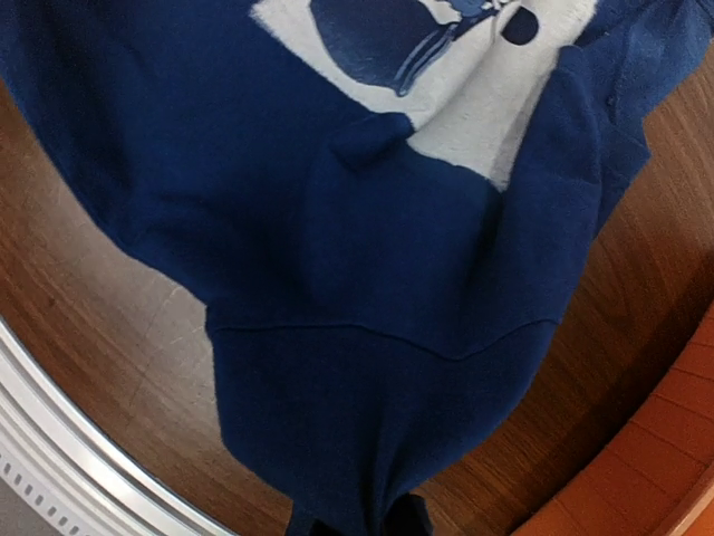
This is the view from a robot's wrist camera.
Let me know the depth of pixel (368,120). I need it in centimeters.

16.5

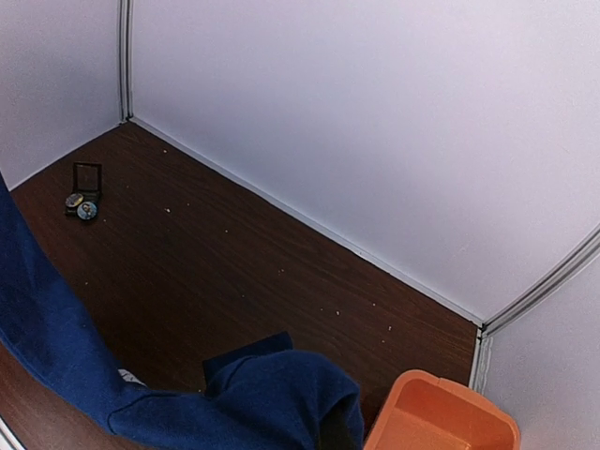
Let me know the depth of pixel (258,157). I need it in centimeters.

72.3

